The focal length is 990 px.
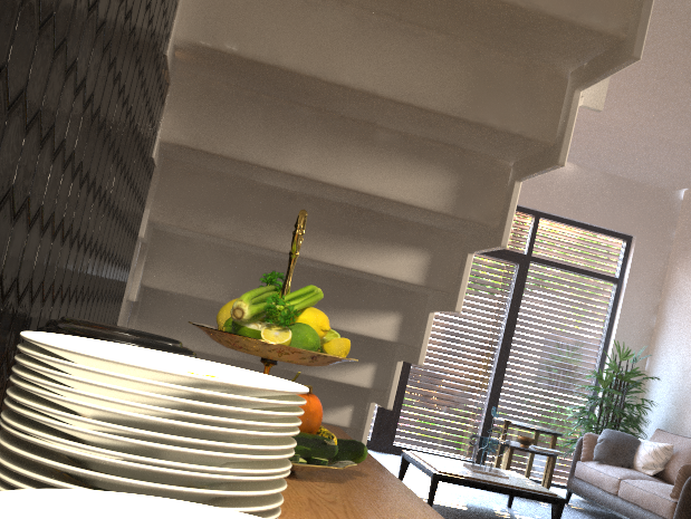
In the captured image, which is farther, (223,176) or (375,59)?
(223,176)

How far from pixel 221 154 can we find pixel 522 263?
859cm

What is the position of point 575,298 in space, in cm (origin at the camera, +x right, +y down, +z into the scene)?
(256, 43, 1084)

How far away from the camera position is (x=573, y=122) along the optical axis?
85.5 inches

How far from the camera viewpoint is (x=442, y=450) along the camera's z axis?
1055 cm

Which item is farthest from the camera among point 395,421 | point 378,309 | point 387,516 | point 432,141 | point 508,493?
point 395,421

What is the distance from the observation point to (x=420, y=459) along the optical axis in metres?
7.72

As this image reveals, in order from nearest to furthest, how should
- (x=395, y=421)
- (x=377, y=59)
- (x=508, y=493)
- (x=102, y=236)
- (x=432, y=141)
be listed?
(x=102, y=236)
(x=377, y=59)
(x=432, y=141)
(x=508, y=493)
(x=395, y=421)

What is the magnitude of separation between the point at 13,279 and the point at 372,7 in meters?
1.35

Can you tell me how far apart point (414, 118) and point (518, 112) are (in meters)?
0.24

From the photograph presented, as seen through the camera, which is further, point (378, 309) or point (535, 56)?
point (378, 309)

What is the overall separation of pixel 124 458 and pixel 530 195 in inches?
403

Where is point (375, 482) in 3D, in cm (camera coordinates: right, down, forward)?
(5, 38, 167)

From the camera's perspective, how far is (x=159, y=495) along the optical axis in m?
0.71

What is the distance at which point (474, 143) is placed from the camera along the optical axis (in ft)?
7.83

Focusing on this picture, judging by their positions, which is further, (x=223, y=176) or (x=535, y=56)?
(x=223, y=176)

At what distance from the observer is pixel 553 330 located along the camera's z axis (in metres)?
10.8

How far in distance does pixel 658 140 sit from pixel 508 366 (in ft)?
10.4

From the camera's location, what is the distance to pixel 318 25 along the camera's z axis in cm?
215

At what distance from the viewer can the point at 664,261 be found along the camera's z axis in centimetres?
1084

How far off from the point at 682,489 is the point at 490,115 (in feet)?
19.5

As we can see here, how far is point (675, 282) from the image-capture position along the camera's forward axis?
34.6 feet

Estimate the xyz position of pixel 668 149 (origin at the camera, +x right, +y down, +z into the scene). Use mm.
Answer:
(2930, -1005, 8881)
